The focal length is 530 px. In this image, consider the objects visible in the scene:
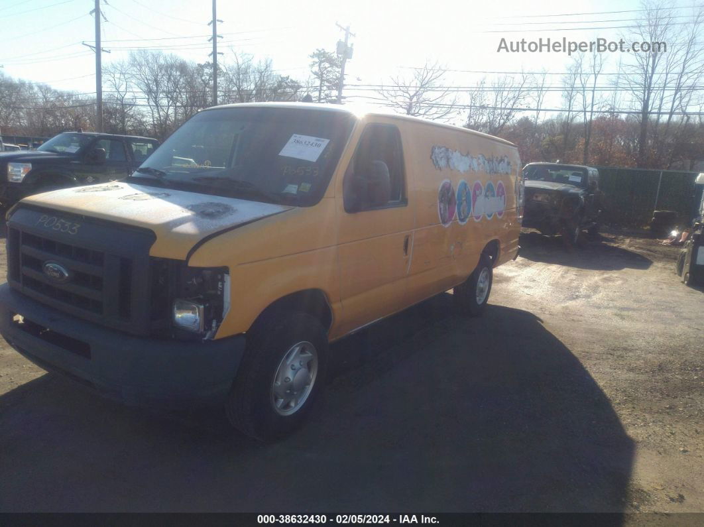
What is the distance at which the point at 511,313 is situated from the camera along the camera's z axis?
7305 mm

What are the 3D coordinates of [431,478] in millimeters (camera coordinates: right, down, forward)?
(489, 1331, 3271)

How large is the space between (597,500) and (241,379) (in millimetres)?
2263

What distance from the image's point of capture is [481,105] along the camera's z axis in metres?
28.1

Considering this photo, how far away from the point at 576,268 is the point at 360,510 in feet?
31.6

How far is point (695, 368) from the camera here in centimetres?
552

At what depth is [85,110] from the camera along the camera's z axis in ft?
155

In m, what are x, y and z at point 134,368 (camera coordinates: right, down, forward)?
(-1.16, 0.56, 2.82)

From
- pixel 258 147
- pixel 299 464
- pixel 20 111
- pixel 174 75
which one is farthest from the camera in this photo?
pixel 20 111

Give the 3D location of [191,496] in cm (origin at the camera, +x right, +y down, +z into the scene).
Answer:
(-90, 131, 298)

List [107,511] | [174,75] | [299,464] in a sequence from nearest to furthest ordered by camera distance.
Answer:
[107,511], [299,464], [174,75]

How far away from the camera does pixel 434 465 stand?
3.42 metres

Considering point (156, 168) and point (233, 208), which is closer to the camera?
point (233, 208)

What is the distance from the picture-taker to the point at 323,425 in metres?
3.86

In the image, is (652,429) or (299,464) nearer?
(299,464)

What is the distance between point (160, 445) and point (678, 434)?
3837 millimetres

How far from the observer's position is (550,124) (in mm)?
39406

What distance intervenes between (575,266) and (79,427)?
33.8ft

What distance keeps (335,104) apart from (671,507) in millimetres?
3824

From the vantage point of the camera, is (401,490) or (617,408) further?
(617,408)

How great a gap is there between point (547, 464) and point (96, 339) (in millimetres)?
2934

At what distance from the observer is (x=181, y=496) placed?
297 cm

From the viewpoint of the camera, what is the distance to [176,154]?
14.5 ft
